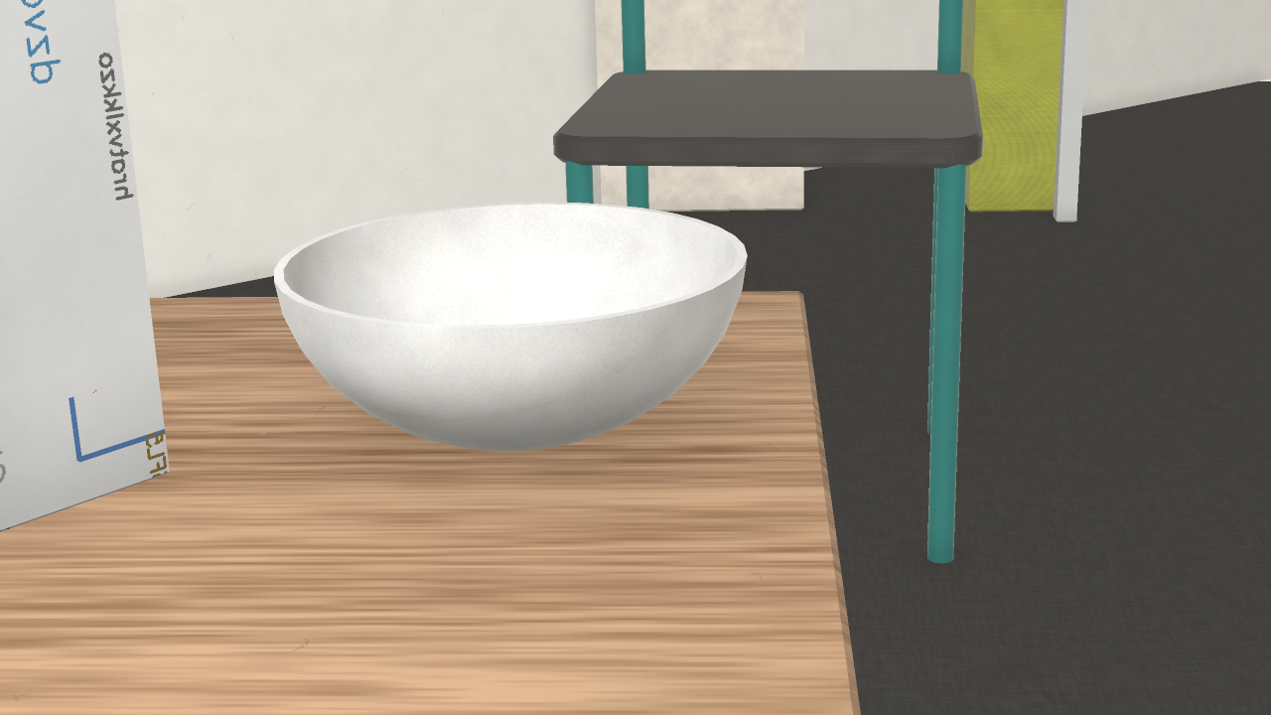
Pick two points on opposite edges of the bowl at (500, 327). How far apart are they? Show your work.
Actual span ~ 13.0 cm
Edges: (289, 327), (727, 327)
Apparent span = 727 - 289 = 438 px
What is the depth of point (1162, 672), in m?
1.674
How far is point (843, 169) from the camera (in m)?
3.742
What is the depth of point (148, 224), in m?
2.913
